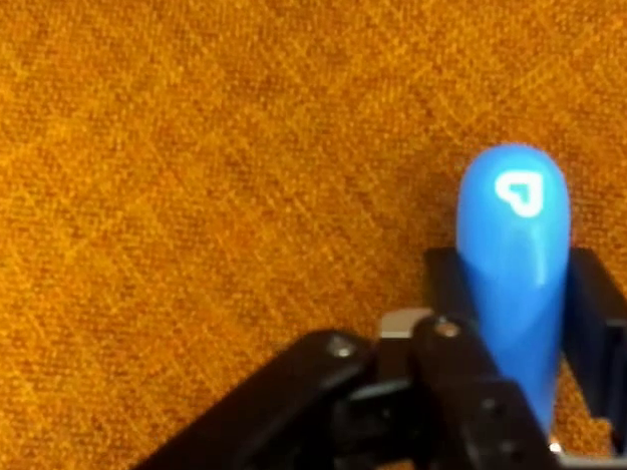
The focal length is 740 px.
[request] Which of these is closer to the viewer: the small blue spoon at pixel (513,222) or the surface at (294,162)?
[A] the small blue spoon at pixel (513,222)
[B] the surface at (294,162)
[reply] A
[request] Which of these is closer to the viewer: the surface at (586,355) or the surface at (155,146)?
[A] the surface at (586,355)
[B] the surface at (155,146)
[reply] A
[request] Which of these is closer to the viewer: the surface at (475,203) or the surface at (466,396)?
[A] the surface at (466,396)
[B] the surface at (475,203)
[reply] A
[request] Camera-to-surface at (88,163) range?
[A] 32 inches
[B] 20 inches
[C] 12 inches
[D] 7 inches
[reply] D
